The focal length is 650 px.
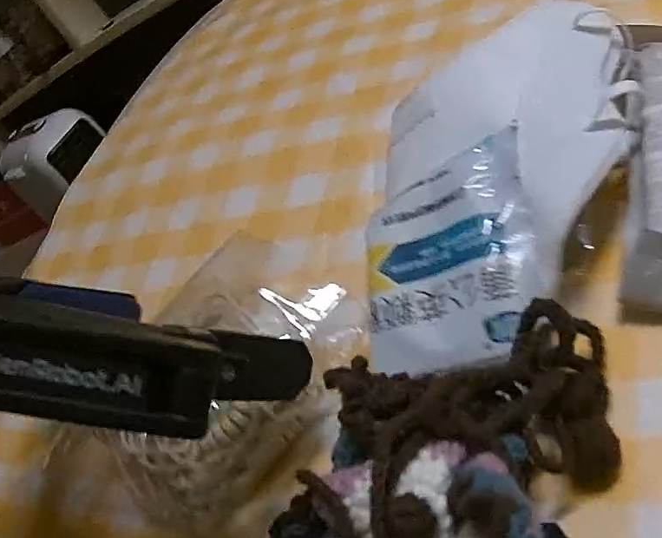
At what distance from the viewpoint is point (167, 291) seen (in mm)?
316

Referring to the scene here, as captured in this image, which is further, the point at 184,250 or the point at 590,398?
the point at 184,250

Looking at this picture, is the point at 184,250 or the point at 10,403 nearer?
the point at 10,403

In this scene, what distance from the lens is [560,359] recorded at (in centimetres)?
15.7

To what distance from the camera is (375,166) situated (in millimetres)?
296

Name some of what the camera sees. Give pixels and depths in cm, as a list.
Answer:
- white heater (53, 149): 74.0 cm

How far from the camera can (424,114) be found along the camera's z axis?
0.859 feet

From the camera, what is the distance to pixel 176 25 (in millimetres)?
786

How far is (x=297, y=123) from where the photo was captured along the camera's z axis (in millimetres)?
350

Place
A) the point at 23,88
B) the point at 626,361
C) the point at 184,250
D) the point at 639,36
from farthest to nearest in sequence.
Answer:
the point at 23,88 > the point at 184,250 > the point at 639,36 > the point at 626,361

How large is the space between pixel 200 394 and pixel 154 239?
0.231m

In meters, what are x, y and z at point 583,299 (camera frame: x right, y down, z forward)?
(0.083, 0.009, 0.201)

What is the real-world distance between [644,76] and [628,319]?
4.07 inches

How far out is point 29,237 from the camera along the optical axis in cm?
126.2

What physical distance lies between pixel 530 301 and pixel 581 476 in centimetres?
5.3

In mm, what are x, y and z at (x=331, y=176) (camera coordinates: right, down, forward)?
(-1, -44, 307)

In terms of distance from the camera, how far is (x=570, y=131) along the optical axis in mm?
209
